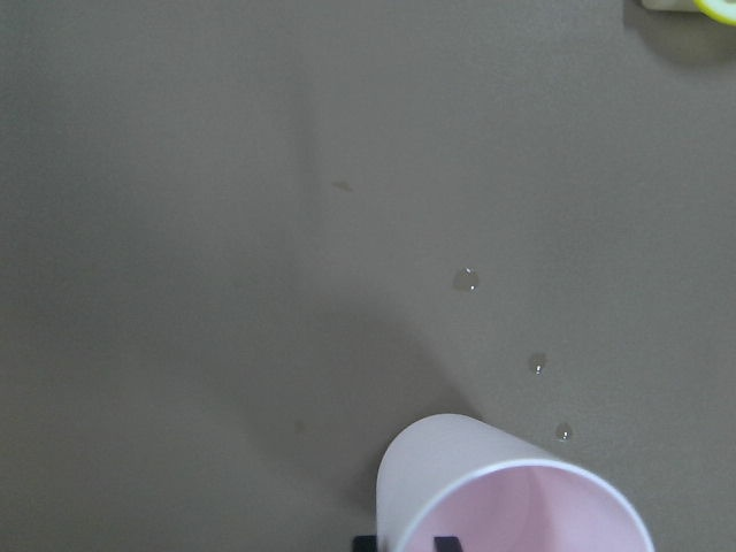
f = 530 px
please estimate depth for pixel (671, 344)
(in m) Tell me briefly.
The estimated depth of pixel (671, 344) from the camera is 0.230m.
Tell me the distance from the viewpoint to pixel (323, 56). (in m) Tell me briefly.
The estimated depth of pixel (323, 56) from the camera is 0.216m.
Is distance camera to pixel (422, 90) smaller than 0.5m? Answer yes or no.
Yes
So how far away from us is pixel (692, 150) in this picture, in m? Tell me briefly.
The camera sees pixel (692, 150) at a depth of 0.228m.
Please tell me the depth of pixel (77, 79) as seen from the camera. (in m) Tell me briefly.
The estimated depth of pixel (77, 79) from the camera is 0.210m.
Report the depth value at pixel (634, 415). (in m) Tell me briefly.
Pixel (634, 415) appears at a camera distance of 0.229m.
